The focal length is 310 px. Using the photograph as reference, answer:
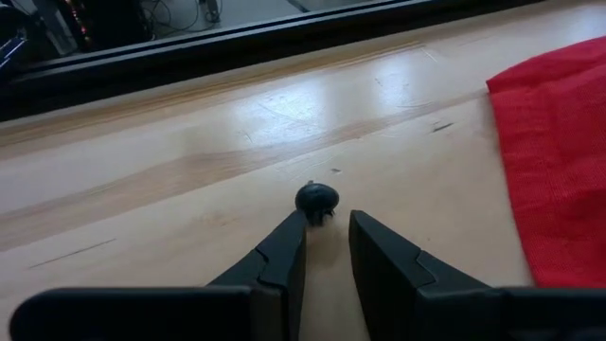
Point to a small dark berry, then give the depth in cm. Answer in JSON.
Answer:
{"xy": [317, 198], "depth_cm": 11.0}

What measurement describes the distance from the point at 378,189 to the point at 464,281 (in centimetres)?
6.8

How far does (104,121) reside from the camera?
0.17 m

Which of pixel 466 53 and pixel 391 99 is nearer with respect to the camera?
pixel 391 99

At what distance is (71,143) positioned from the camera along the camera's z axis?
154 mm

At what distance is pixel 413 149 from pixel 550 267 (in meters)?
0.07

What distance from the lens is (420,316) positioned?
0.06 meters

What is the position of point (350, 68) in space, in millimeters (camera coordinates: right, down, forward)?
(30, -69, 202)

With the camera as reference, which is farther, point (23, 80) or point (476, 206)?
point (23, 80)

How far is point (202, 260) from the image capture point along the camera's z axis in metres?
0.11

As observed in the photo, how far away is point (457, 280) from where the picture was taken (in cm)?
6.1

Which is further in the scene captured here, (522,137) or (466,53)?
(466,53)

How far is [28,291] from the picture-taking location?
0.10 metres

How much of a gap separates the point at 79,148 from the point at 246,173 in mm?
89

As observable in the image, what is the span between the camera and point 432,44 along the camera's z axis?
8.91 inches

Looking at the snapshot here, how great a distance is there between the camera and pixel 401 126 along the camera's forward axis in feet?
0.52

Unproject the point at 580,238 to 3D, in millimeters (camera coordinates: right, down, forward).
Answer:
(90, 21, 98)

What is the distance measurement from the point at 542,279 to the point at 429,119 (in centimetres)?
9.1
